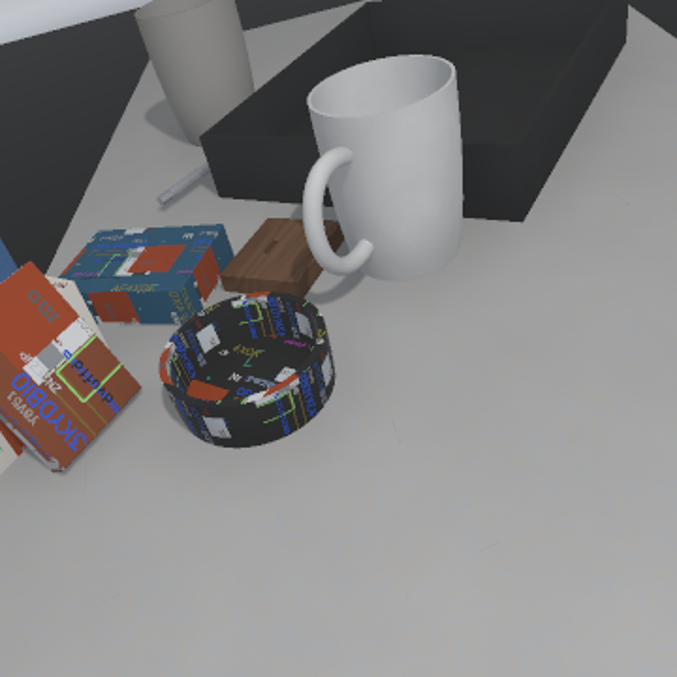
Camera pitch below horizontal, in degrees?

39 degrees.

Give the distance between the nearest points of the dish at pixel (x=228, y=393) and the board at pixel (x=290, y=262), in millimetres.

31mm.

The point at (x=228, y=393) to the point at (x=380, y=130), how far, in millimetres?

151mm.

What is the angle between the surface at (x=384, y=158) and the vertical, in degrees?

1 degree.

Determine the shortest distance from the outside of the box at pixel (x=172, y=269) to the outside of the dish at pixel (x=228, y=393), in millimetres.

33mm.

